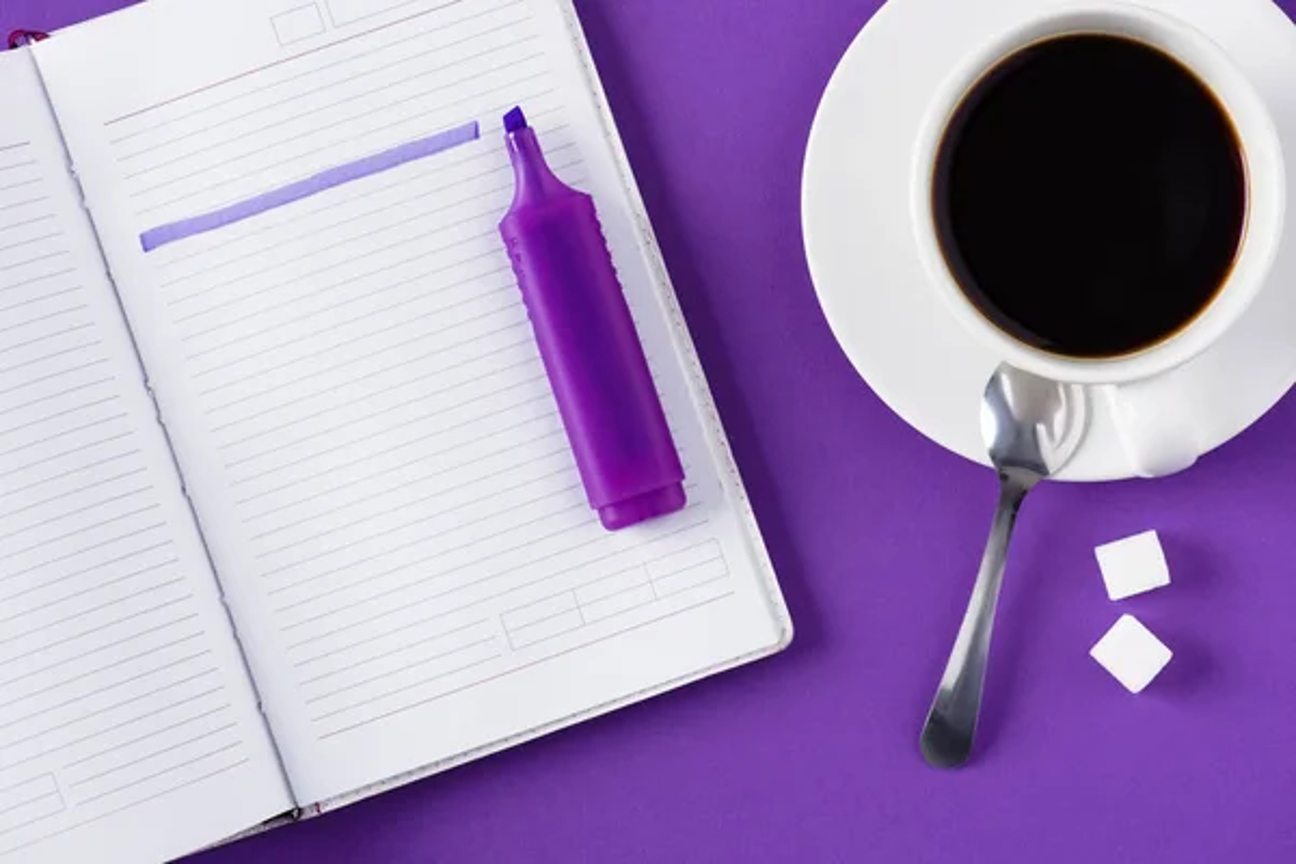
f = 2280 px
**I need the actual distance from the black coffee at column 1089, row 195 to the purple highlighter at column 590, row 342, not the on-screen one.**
~0.140m

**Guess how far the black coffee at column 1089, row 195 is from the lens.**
The depth is 0.572m.

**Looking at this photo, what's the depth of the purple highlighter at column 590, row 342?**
Maybe 0.620m.

